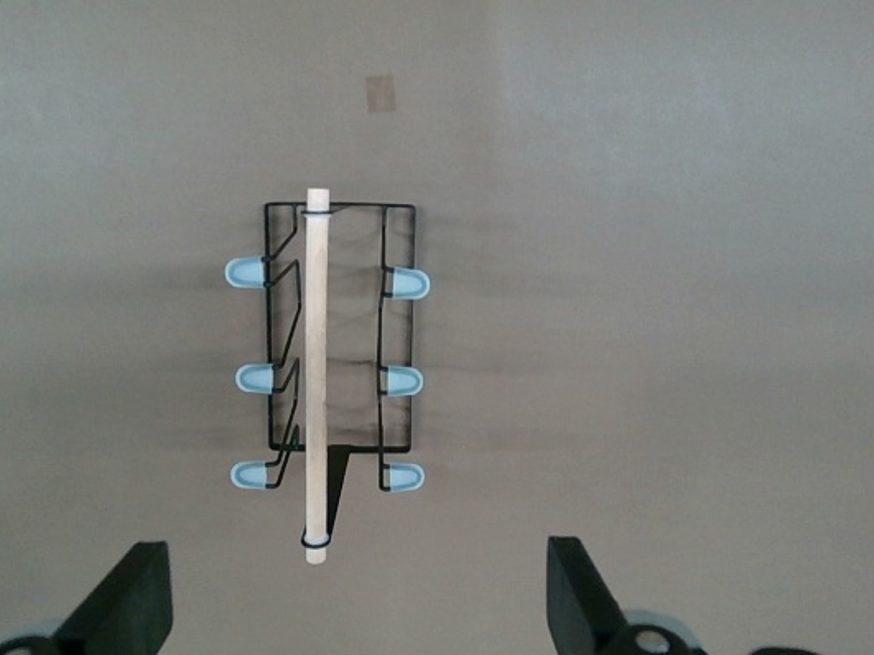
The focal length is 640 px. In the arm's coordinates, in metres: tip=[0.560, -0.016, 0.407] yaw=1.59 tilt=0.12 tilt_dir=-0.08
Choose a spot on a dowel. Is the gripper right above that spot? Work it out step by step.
Dowel: pixel (318, 203)
Going straight down, the gripper lands at: (395, 283)
Error right in the image ≈ -0.040 m
Error up in the image ≈ 0.080 m
Image right, in the arm's axes = (cos(yaw), sin(yaw)) = (cos(1.59), sin(1.59)) = (-0.019, 1.000)
Image up, in the arm's axes = (-sin(yaw), cos(yaw)) = (-1.000, -0.019)
Move = error right · image right + error up · image up = -0.040 · (-0.019, 1.000) + 0.080 · (-1.000, -0.019) = (-0.079, -0.042) m
New position = tip + move = (0.560, -0.016) + (-0.079, -0.042) = (0.481, -0.058) m
Distance to move = √((-0.079)² + (-0.042)²) = 0.089 m
Lined up (within 0.02 m)? 0.089 ≥ 0.02, so no
